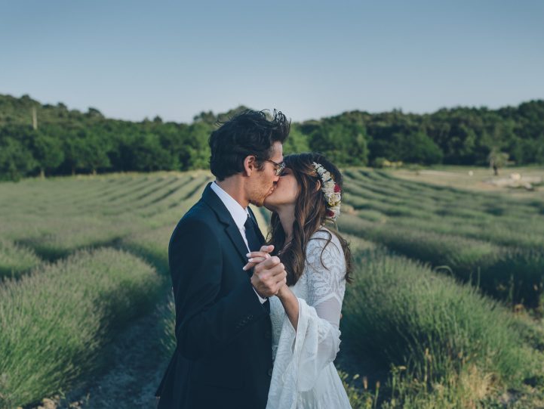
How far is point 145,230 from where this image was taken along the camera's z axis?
36.9 ft

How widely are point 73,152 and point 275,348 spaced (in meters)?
55.3

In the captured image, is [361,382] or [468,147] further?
[468,147]

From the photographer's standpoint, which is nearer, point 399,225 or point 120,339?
point 120,339

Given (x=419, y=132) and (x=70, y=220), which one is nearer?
(x=70, y=220)

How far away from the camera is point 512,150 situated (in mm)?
65604

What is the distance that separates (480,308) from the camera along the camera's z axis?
174 inches

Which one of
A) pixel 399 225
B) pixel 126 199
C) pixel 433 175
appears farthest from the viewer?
pixel 433 175

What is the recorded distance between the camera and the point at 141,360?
4897 mm

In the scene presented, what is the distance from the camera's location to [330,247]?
76.8 inches

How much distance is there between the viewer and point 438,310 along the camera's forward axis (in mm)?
4194

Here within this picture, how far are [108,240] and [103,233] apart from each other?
57 cm

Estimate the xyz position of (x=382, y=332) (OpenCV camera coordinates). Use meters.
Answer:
(1.01, 1.17, 4.45)

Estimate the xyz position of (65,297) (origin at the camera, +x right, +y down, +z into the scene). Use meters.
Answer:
(-2.04, 0.92, 4.78)

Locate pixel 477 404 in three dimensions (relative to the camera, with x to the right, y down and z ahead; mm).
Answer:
(1503, 1454, 3557)

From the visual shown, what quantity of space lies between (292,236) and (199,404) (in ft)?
2.49

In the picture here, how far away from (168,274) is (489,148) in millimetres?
63855

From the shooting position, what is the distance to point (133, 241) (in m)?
9.04

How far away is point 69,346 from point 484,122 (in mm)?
76583

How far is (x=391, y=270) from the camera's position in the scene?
5502mm

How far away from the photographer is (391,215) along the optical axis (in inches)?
694

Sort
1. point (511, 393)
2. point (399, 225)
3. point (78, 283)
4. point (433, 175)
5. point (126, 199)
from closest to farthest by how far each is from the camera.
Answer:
point (511, 393)
point (78, 283)
point (399, 225)
point (126, 199)
point (433, 175)

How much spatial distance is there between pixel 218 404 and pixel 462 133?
243 feet
